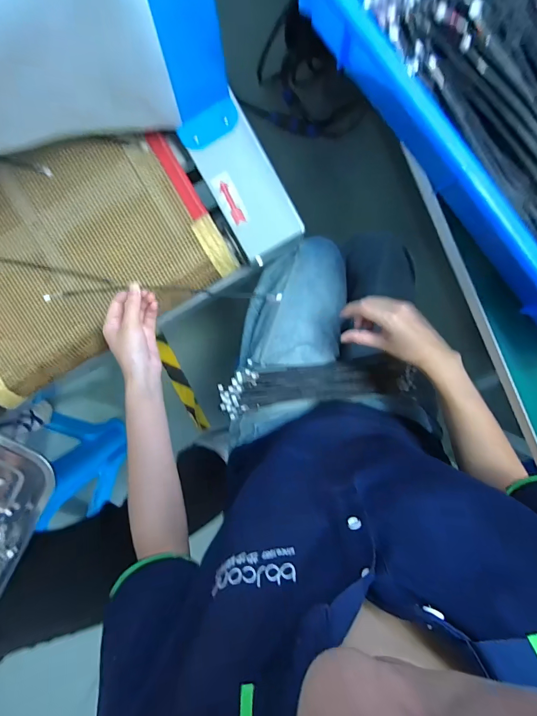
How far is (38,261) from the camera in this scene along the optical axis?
0.502m

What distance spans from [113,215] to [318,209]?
2.786 ft

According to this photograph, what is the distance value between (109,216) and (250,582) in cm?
46.8

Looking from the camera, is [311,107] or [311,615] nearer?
[311,615]

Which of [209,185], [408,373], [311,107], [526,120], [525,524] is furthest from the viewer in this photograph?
[311,107]

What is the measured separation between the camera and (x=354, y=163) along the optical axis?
107.6 centimetres

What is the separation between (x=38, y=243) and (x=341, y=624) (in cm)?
54.8

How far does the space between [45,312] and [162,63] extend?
1.108ft

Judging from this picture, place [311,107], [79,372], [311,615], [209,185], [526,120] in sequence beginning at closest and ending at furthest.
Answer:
[311,615], [526,120], [209,185], [311,107], [79,372]

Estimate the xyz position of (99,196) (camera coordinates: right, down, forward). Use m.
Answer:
(-0.226, -0.216, 0.496)

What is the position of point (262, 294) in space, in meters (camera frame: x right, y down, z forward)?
(-0.010, -0.106, 0.622)

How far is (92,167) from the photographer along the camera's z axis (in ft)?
1.605

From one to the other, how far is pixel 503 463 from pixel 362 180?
930mm

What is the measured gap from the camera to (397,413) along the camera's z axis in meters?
0.577

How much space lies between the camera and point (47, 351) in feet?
1.681

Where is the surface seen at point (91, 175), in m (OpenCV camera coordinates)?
(-0.235, -0.241, 0.491)

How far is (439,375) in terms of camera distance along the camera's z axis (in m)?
0.436

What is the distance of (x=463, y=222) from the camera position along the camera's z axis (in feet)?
1.183

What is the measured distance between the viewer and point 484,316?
0.383 m

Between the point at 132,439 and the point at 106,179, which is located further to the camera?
the point at 106,179

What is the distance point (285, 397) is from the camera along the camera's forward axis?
57.3cm

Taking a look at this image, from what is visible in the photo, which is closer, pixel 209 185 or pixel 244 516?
pixel 244 516

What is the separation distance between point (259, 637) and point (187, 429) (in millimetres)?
869
